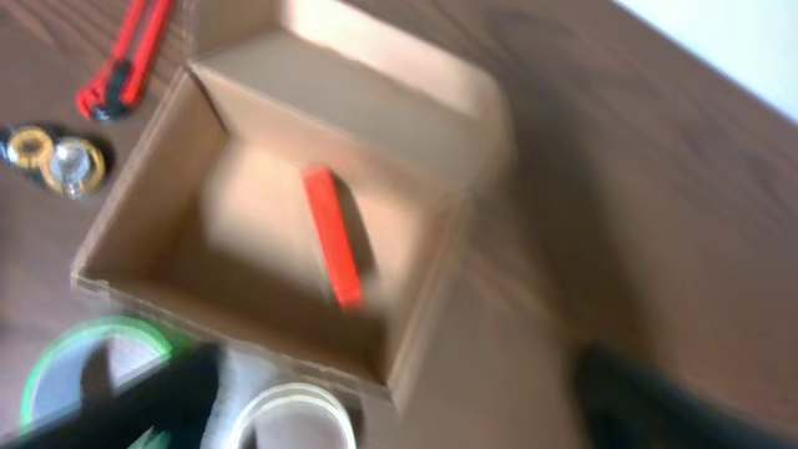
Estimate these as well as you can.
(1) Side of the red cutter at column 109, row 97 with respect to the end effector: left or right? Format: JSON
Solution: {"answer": "left"}
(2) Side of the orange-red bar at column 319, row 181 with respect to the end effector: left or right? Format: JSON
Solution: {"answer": "left"}
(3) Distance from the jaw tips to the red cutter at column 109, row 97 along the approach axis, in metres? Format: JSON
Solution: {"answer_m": 0.251}
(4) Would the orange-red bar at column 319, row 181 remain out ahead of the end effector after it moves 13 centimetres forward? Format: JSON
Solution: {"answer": true}
